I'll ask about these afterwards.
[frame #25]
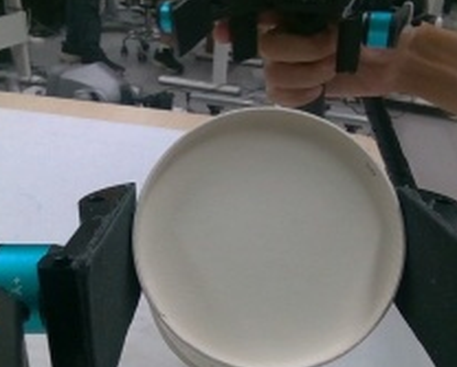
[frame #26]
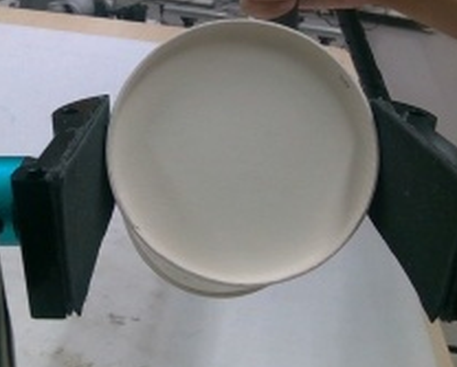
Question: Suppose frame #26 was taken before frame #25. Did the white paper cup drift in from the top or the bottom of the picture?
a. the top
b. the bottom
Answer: a

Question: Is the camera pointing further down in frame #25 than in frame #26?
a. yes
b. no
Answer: b

